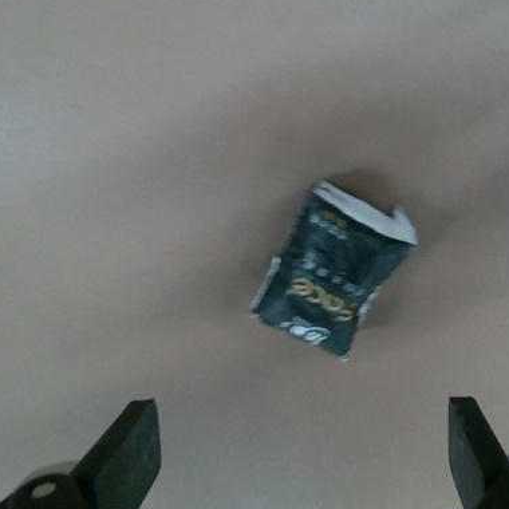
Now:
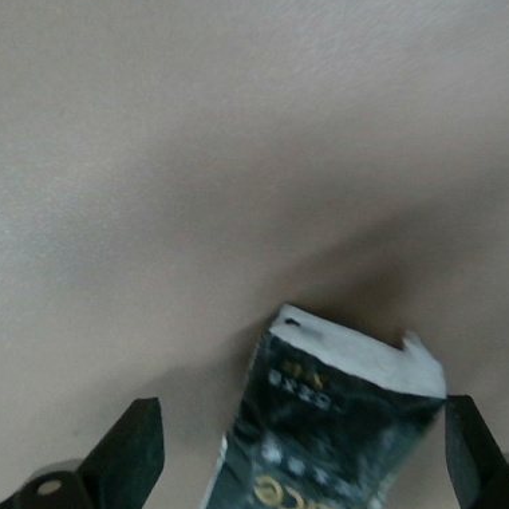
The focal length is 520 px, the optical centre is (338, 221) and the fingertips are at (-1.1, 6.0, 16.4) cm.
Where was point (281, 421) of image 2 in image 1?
[317, 245]
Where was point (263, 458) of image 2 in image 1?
[302, 267]
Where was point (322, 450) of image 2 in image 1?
[340, 263]
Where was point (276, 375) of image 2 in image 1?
[317, 217]
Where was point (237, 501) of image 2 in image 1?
[283, 293]
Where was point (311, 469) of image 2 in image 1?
[331, 275]
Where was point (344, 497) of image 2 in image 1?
[349, 293]
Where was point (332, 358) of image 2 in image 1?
[351, 212]
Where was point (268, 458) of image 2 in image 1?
[306, 267]
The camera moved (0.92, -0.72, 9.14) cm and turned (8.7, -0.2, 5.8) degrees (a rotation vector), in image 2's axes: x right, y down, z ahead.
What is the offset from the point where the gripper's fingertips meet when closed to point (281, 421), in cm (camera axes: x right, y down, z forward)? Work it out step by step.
In image 1: (317, 245)
Lens distortion: small
Without the rotation = (317, 245) rotated by (-8.7, 0.2, -5.8) degrees = (325, 327)
Disparity in y = 327 − 421 = -94 px
Pixels from centre = 327 − 221 = 106 px
Depth = (focal length × move down − pixels from centre × move ahead) ÷ disparity = (520 × (-0.72) − 106 × 9.14) ÷ (-94) = (-374.4 − 968.84) ÷ (-94) = -1343.24 ÷ (-94) = 14.3 cm
Right of the camera = (x − centre x) × depth ÷ focal length = (281 − 338) × 14.3 ÷ 520 = -1.6 cm
Down from the camera = (y − centre y) × depth ÷ focal length = (421 − 221) × 14.3 ÷ 520 = 5.5 cm
From the fingertips = (right, down, depth) − fingertips = (-1.6, 5.5, 14.3) − (-1.1, 6.0, 16.4) = (-0.5, -0.5, -2.1) cm
Between the fingers? yes
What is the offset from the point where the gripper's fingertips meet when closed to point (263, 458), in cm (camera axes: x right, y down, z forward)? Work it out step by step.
In image 1: (302, 267)
Lens distortion: small
Without the rotation = (302, 267) rotated by (-8.7, 0.2, -5.8) degrees = (312, 352)
Disparity in y = 352 − 458 = -106 px
Pixels from centre = 352 − 221 = 131 px
Depth = (focal length × move down − pixels from centre × move ahead) ÷ disparity = (520 × (-0.72) − 131 × 9.14) ÷ (-106) = (-374.4 − 1197.34) ÷ (-106) = -1571.74 ÷ (-106) = 14.8 cm
Right of the camera = (x − centre x) × depth ÷ focal length = (263 − 338) × 14.8 ÷ 520 = -2.1 cm
Down from the camera = (y − centre y) × depth ÷ focal length = (458 − 221) × 14.8 ÷ 520 = 6.7 cm
From the fingertips = (right, down, depth) − fingertips = (-2.1, 6.7, 14.8) − (-1.1, 6.0, 16.4) = (-1.0, 0.7, -1.6) cm
Between the fingers? yes
